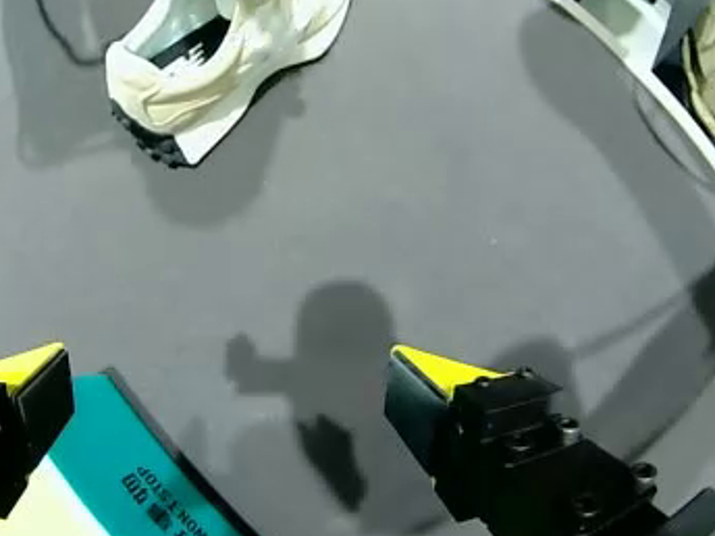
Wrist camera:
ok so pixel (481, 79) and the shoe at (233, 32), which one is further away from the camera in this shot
Pixel (481, 79).
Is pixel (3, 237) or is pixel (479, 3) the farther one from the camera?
Pixel (479, 3).
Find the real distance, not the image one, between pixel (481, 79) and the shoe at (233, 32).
Approximately 24.2cm.
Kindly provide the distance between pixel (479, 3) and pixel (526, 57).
Approximately 8.2cm.
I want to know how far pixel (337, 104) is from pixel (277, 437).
Approximately 28.2cm.
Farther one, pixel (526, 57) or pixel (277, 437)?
Pixel (526, 57).
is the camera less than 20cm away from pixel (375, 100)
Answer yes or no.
No.
